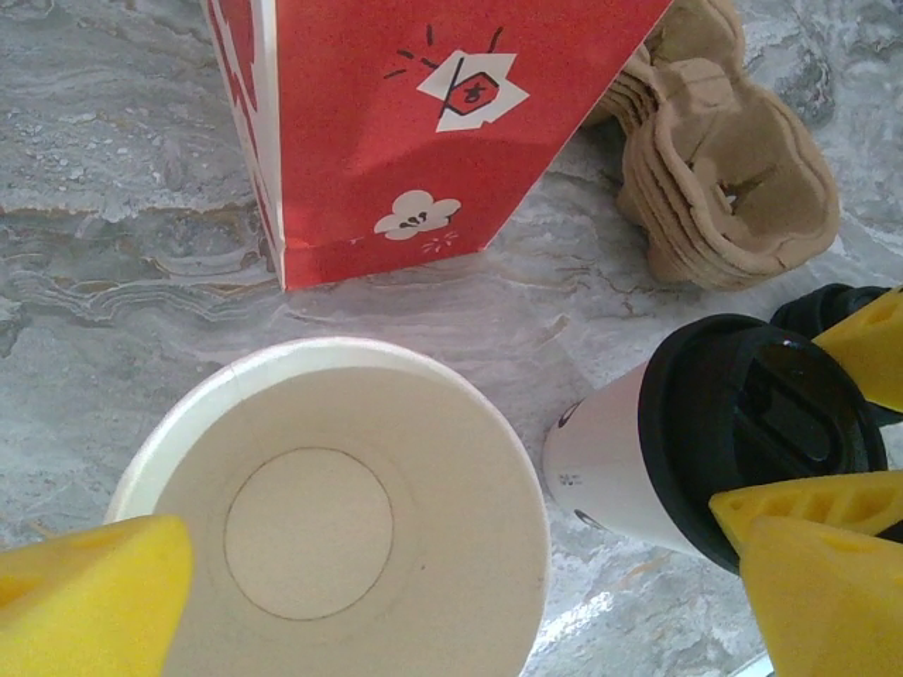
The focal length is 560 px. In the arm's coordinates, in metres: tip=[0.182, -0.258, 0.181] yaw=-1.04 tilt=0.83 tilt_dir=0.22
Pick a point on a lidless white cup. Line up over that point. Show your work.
Lidless white cup: pixel (332, 522)
Going straight down, the gripper lands at: (356, 537)
Error right in the picture ≈ -0.009 m
Error up in the picture ≈ 0.006 m
Picture right, in the arm's axes = (cos(yaw), sin(yaw)) = (cos(-1.04), sin(-1.04)) = (0.506, -0.862)
Picture up, in the arm's axes = (-sin(yaw), cos(yaw)) = (0.862, 0.506)
Move = error right × picture right + error up × picture up = -0.009 × (0.506, -0.862) + 0.006 × (0.862, 0.506) = (0.001, 0.011) m
New position = tip + move = (0.182, -0.258) + (0.001, 0.011) = (0.183, -0.247) m
Length of the move = √(0.001² + 0.011²) = 0.011 m
Lined up to begin with (within 0.02 m)? 0.011 < 0.02, so yes
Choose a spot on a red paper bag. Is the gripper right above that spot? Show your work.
Red paper bag: pixel (409, 127)
Going straight down, the gripper lands at: (356, 537)
Error right in the picture ≈ -0.004 m
Error up in the picture ≈ 0.120 m
Picture right, in the arm's axes = (cos(yaw), sin(yaw)) = (cos(-1.04), sin(-1.04)) = (0.506, -0.862)
Picture up, in the arm's axes = (-sin(yaw), cos(yaw)) = (0.862, 0.506)
Move = error right × picture right + error up × picture up = -0.004 × (0.506, -0.862) + 0.120 × (0.862, 0.506) = (0.101, 0.064) m
New position = tip + move = (0.182, -0.258) + (0.101, 0.064) = (0.283, -0.194) m
Length of the move = √(0.101² + 0.064²) = 0.120 m
Lined up (within 0.02 m)? 0.120 ≥ 0.02, so no
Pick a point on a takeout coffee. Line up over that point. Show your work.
Takeout coffee: pixel (677, 452)
Going straight down, the gripper lands at: (356, 537)
Error right in the picture ≈ 0.089 m
Error up in the picture ≈ 0.027 m
Picture right, in the arm's axes = (cos(yaw), sin(yaw)) = (cos(-1.04), sin(-1.04)) = (0.506, -0.862)
Picture up, in the arm's axes = (-sin(yaw), cos(yaw)) = (0.862, 0.506)
Move = error right × picture right + error up × picture up = 0.089 × (0.506, -0.862) + 0.027 × (0.862, 0.506) = (0.068, -0.063) m
New position = tip + move = (0.182, -0.258) + (0.068, -0.063) = (0.250, -0.321) m
Length of the move = √(0.068² + (-0.063)²) = 0.093 m
Lined up to begin with (within 0.02 m)? 0.093 ≥ 0.02, so no
